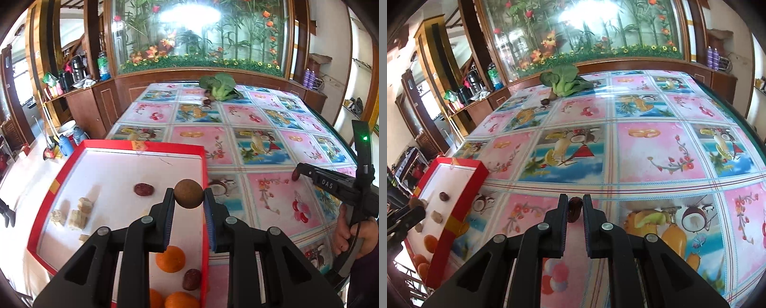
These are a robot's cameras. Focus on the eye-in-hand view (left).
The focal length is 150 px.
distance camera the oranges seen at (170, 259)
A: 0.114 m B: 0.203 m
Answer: A: 0.114 m
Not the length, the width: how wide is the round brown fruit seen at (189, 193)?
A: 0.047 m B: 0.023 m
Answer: B: 0.023 m
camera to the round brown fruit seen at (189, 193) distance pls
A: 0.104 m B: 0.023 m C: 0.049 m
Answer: A: 0.104 m
